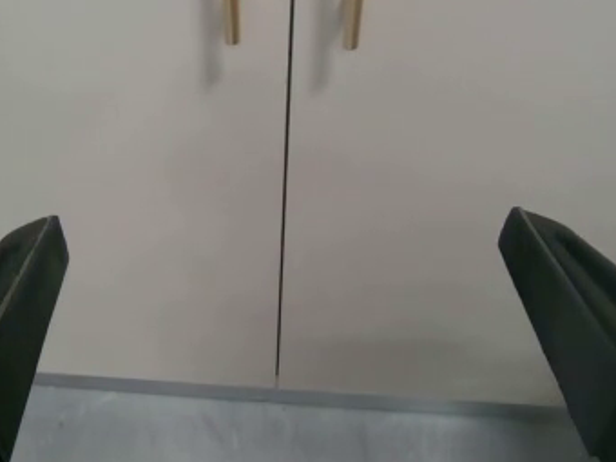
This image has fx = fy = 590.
Prompt: Guess how far the point at [194, 182] is from the lens.
Response: around 47.9 centimetres

Prompt: Would you say the point at [212, 71] lies more than 99 centimetres from where the camera is? Answer yes or no.
Response: no

Prompt: Please tell me whether the point at [432, 8] or the point at [153, 441] is farther from the camera.
Response: the point at [153, 441]

Prompt: how far away is the point at [26, 67] from the camera in this shot
Response: around 41.3 centimetres

